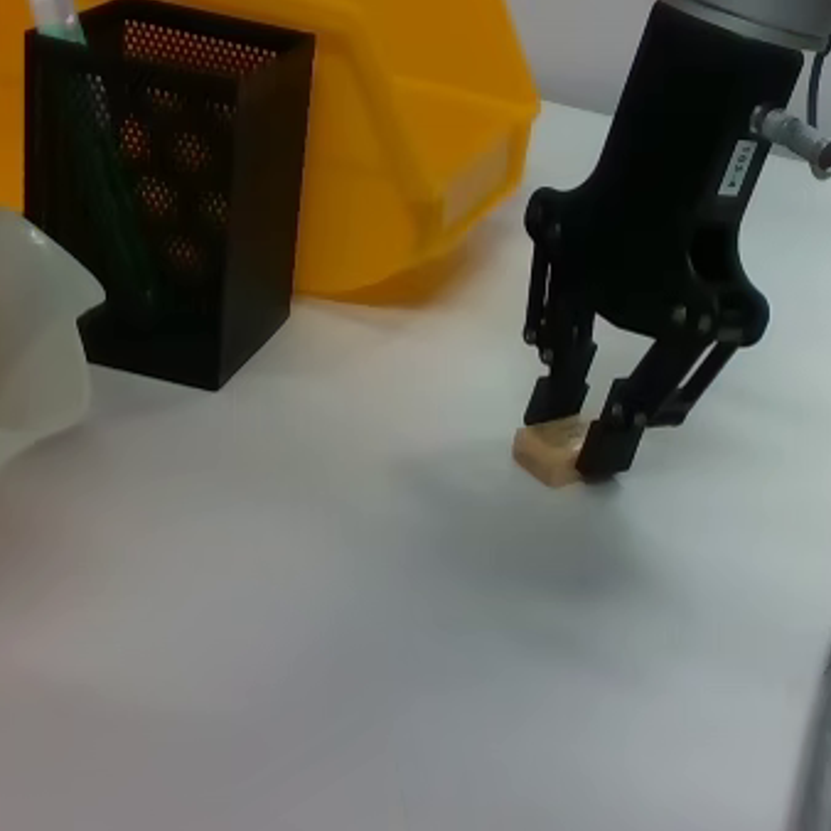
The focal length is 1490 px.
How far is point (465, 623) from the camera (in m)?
0.410
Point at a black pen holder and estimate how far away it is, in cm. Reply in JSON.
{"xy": [165, 126], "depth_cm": 46.7}
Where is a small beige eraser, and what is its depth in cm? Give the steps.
Position in the image: (549, 448)
Edge pixels: (551, 424), (551, 488)
Apparent span = 488 - 424 = 64 px
Physical span ≈ 2.1 cm
Distance = focal length · physical span / apparent span = 1490 · 2.1 / 64 = 48.9 cm
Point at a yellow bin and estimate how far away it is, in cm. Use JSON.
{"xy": [389, 165], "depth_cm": 54.0}
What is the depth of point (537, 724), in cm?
37.7
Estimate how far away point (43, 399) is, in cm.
39.2
